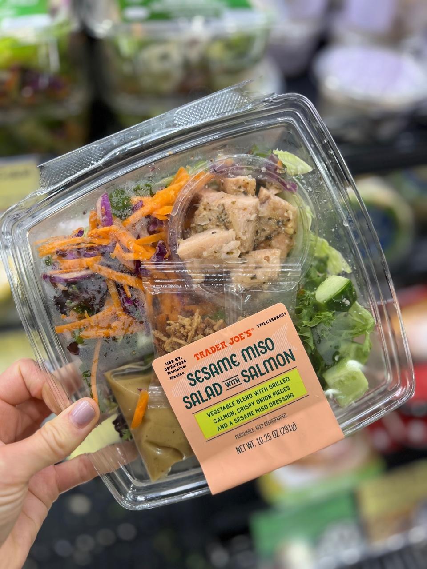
Does the plastic cup inside container at (262, 178) fit in 20 centimetres of space side to side?

yes

Verify: width of the chopped cucumber at (346, 382) > 1 centimetre?

yes

So how far away from us is the plastic cup inside container at (262, 178) in this picture, in cm? Reply in plain English.

From the lens, the plastic cup inside container at (262, 178) is about 35.3 centimetres away.

